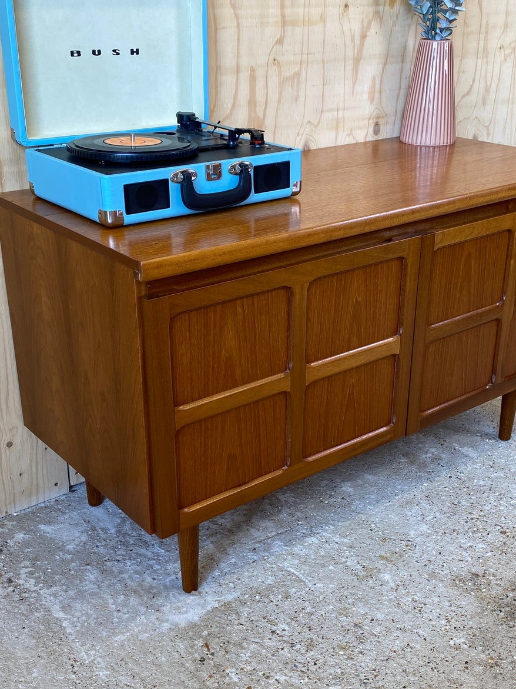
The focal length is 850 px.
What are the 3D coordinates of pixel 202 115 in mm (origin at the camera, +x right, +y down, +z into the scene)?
(-127, -523, 1976)

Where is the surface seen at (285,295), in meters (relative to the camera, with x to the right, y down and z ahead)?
(0.05, -0.09, 1.62)

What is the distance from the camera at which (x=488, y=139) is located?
9.14 feet

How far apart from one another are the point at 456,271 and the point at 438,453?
2.06 ft

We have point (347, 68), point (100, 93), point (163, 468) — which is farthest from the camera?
point (347, 68)

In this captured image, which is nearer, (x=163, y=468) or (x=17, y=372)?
(x=163, y=468)

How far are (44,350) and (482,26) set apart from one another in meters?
1.71

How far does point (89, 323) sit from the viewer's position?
1.58 meters

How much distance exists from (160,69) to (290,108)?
1.41ft

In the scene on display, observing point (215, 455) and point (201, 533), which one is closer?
point (215, 455)

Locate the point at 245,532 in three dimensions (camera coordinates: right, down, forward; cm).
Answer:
(-3, 44, 200)

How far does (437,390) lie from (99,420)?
0.84 m

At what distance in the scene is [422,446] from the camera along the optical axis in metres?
2.39

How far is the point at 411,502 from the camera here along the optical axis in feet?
6.94

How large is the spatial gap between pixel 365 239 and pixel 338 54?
803 mm

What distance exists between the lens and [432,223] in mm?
1829

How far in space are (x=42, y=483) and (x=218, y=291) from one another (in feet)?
2.87

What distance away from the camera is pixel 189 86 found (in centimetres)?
198

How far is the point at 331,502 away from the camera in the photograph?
2116 millimetres

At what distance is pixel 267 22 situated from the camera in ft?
6.91

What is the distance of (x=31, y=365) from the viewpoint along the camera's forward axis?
187 centimetres

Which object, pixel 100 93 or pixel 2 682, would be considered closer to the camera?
pixel 2 682

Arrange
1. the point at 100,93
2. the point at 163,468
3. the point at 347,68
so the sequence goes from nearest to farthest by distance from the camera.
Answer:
the point at 163,468 < the point at 100,93 < the point at 347,68
